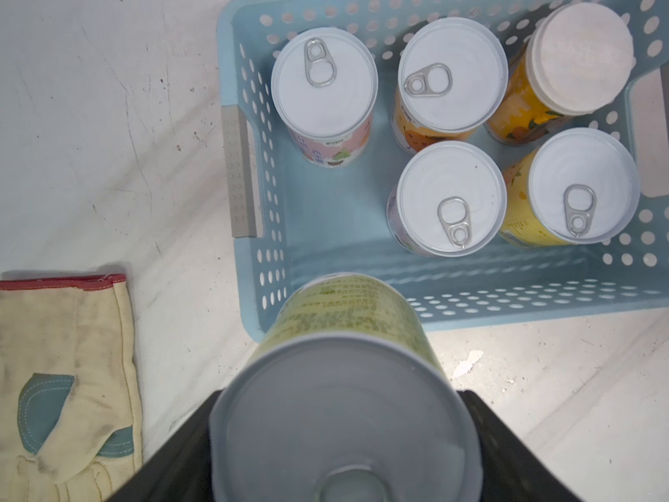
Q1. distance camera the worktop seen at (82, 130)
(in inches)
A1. Approximately 10.9 in.

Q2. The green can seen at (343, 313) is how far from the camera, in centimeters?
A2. Approximately 8.6 cm.

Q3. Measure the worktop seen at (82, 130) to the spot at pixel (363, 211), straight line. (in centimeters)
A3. 27.7 cm or so.

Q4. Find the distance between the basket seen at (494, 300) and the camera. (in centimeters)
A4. Somewhere near 20.3 cm.

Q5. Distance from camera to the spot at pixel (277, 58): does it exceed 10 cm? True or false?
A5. True

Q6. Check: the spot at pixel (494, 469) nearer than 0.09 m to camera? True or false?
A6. True

